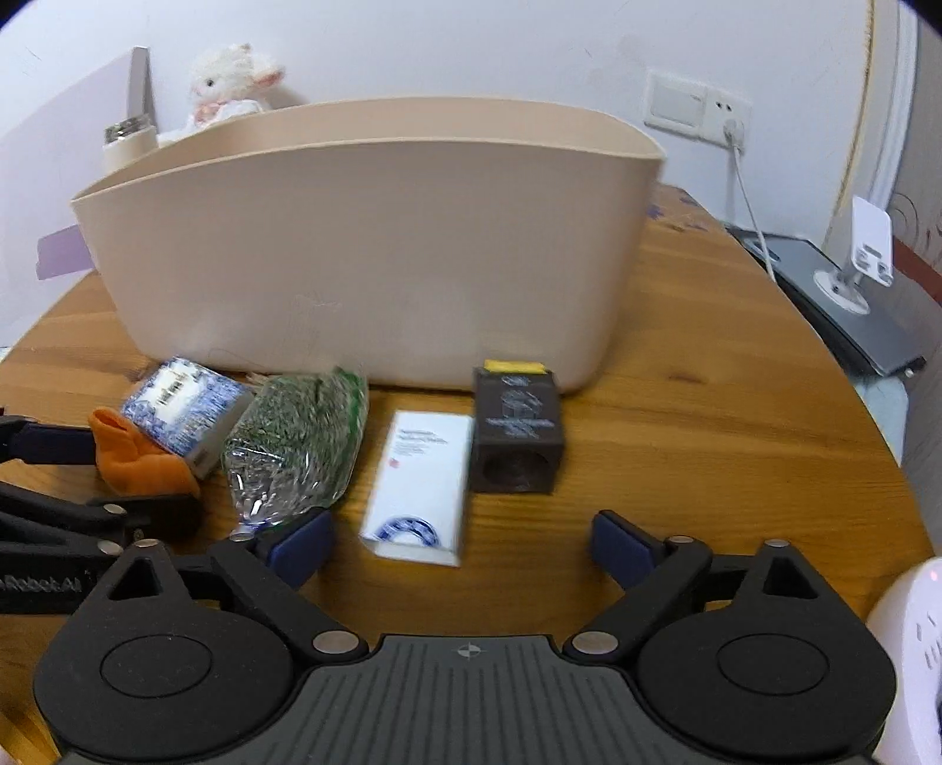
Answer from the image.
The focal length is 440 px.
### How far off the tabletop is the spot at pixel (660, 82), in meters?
approximately 0.161 m

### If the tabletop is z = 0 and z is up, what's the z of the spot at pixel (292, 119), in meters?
approximately 0.111 m

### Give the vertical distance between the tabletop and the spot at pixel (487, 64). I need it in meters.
approximately 0.151 m

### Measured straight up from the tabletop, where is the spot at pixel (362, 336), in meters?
approximately 0.039 m

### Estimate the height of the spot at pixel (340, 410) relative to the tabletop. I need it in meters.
approximately 0.026 m

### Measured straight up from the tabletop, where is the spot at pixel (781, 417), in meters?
approximately 0.000 m

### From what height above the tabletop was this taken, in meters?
approximately 0.146 m

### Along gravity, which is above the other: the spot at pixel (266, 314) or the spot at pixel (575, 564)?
the spot at pixel (266, 314)

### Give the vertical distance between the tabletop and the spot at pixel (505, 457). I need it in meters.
approximately 0.025 m

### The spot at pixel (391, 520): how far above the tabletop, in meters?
approximately 0.015 m

